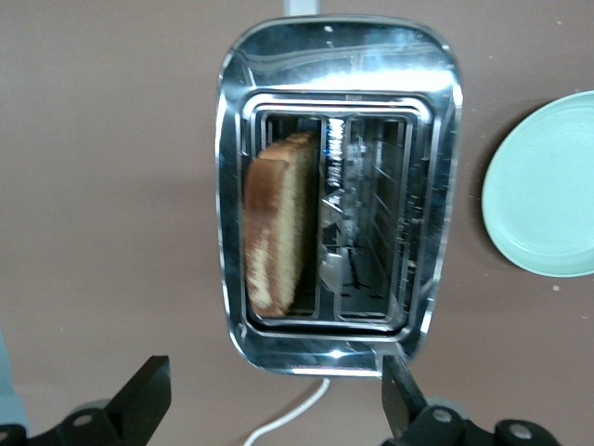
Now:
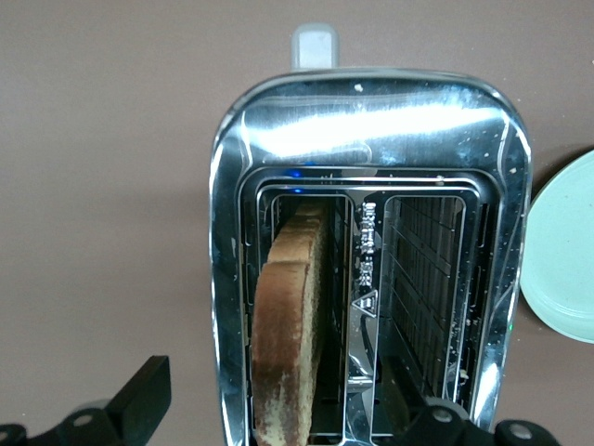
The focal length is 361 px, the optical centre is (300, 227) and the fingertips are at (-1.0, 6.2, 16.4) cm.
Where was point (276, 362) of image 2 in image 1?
[261, 221]
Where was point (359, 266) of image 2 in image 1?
[327, 169]
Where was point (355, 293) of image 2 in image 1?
[324, 191]
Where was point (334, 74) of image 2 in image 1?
[311, 19]
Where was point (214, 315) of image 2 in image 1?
[219, 208]
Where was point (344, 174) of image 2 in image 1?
[319, 98]
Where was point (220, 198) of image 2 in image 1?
[224, 113]
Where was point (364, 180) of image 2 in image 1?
[334, 104]
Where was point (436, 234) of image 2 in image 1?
[394, 155]
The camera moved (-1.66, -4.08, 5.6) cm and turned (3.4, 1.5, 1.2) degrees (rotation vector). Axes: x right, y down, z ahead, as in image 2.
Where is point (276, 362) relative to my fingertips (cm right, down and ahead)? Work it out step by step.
Same point in image 1: (261, 221)
Lens distortion: small
With the camera's turn undone = (261, 221) rotated by (-3.4, -1.5, -1.2) degrees = (251, 243)
Parallax in y = 243 − 362 = -119 px
Pixels from centre = 243 − 227 = 16 px
Depth = (focal length × move down − pixels from centre × move ahead) / parallax = (361 × (-4.08) − 16 × 5.6) / (-119) = (-1472.88 − 89.6) / (-119) = -1562.48 / (-119) = 13.1 cm
Right of the camera = (x − centre x) × depth / focal length = (276 − 300) × 13.1 / 361 = -0.9 cm
Down from the camera = (y − centre y) × depth / focal length = (362 − 227) × 13.1 / 361 = 4.9 cm
From the fingertips = (right, down, depth) − fingertips = (-0.9, 4.9, 13.1) − (-1.0, 6.2, 16.4) = (0.1, -1.3, -3.3) cm
If I closed now, would that point be between the fingertips? maybe
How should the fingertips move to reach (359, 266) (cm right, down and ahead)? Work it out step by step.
Same point in image 1: (327, 169)
Lens distortion: small
With the camera's turn undone = (327, 169) rotated by (-3.4, -1.5, -1.2) degrees = (316, 190)
Parallax in y = 190 − 266 = -76 px
Pixels from centre = 190 − 227 = -37 px
Depth = (focal length × move down − pixels from centre × move ahead) / parallax = (361 × (-4.08) − (-37) × 5.6) / (-76) = (-1472.88 − (-207.2)) / (-76) = -1265.68 / (-76) = 16.7 cm
Right of the camera = (x − centre x) × depth / focal length = (359 − 300) × 16.7 / 361 = 2.7 cm
Down from the camera = (y − centre y) × depth / focal length = (266 − 227) × 16.7 / 361 = 1.8 cm
From the fingertips = (right, down, depth) − fingertips = (2.7, 1.8, 16.7) − (-1.0, 6.2, 16.4) = (3.7, -4.4, 0.3) cm
If I closed now, would that point be between the fingertips? no
